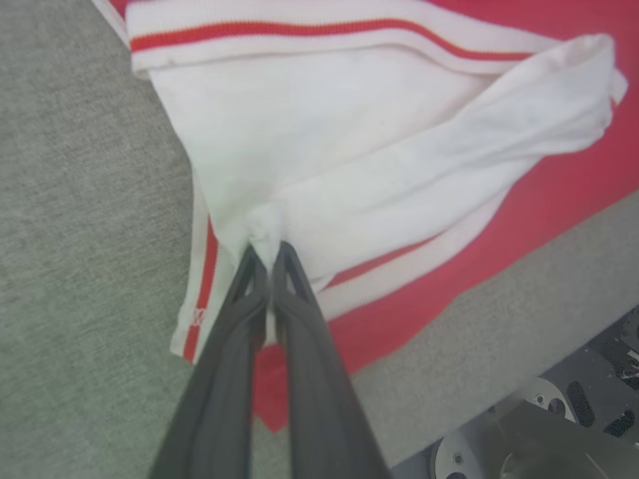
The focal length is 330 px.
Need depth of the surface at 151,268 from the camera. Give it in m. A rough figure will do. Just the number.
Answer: 0.10
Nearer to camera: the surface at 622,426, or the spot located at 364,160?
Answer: spot located at 364,160
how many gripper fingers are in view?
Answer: There are two gripper fingers in view.
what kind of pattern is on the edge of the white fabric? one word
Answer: Striped
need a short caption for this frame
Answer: Gripper pinching red and white fabric
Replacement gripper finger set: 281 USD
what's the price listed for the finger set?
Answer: 281 USD
